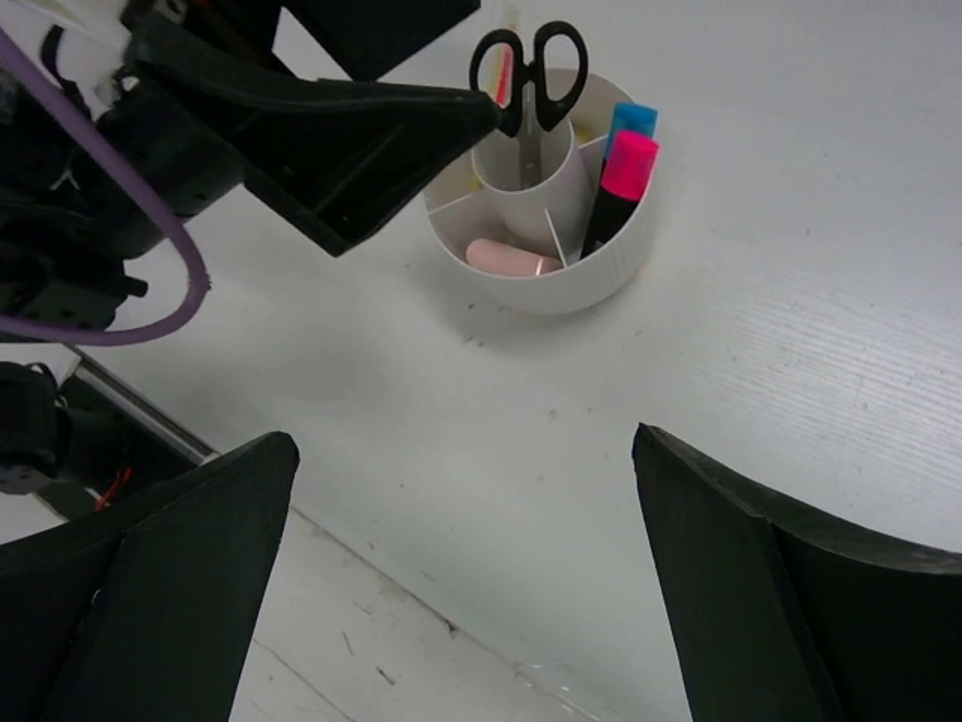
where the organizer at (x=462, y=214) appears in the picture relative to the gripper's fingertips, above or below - Above.
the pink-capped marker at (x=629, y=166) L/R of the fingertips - Right.
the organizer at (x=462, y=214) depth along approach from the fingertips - 24 cm.
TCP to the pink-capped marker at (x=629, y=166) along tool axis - 22 cm.
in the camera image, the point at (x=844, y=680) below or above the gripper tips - Below.
